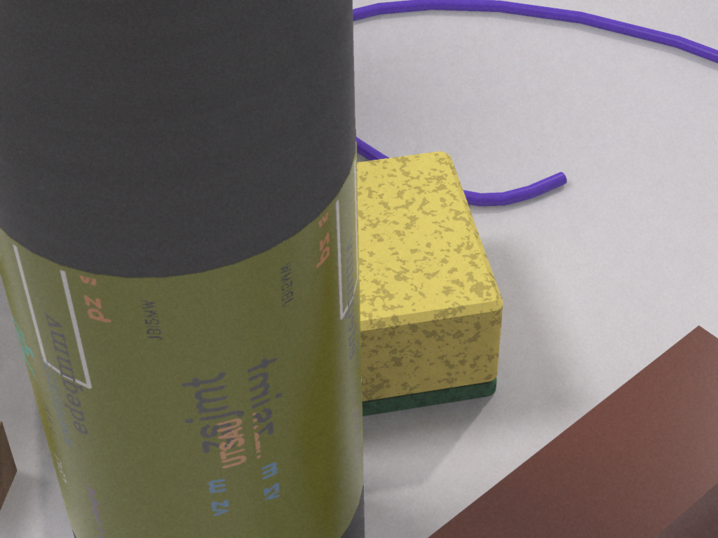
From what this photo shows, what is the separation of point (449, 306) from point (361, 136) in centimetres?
13.3

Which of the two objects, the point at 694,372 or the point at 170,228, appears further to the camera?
the point at 694,372

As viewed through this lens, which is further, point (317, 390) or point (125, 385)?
point (317, 390)

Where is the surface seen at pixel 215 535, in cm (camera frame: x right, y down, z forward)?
(-3.2, 5.9, 31.7)

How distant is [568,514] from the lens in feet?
1.174

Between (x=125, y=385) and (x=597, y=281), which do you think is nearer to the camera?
(x=125, y=385)

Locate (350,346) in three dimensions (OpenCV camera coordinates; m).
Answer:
(-0.002, 0.017, 0.310)

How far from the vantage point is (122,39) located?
227 millimetres

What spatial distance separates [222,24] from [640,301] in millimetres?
258

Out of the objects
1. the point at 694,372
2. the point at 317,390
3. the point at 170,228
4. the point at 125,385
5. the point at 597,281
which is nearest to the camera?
the point at 170,228

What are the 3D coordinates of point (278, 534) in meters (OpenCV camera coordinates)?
(-0.018, 0.061, 0.324)

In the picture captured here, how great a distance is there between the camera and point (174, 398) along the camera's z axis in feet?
0.926

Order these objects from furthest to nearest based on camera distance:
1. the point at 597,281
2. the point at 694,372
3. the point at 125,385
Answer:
the point at 597,281 > the point at 694,372 > the point at 125,385

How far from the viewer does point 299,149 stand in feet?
0.830

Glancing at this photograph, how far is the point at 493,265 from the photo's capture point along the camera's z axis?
1.542 feet

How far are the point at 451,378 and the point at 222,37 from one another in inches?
8.16

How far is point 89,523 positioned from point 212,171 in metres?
0.121

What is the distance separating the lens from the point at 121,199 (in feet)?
0.802

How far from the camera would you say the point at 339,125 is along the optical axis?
0.264 m

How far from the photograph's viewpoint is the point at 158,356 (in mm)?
273

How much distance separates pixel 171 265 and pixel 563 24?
0.343 m

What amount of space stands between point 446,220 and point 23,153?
0.201 m

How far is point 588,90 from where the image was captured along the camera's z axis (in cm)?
53.5
